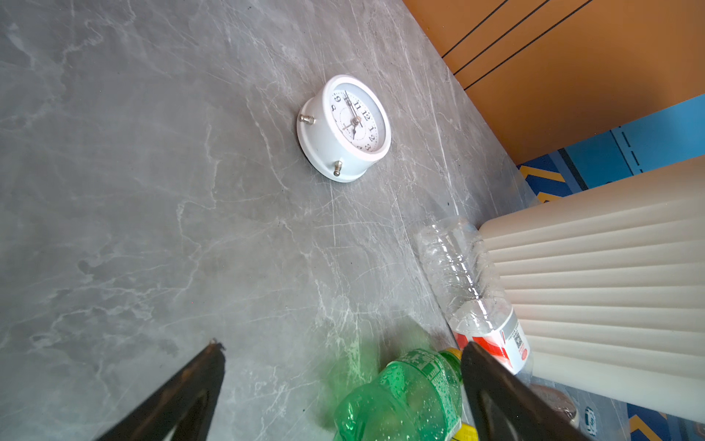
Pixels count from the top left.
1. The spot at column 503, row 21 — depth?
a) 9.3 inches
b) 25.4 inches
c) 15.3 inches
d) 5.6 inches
c
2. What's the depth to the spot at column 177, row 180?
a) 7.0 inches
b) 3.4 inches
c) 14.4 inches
a
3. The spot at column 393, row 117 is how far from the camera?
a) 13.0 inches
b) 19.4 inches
a
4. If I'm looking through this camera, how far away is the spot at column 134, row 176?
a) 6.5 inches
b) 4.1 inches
a
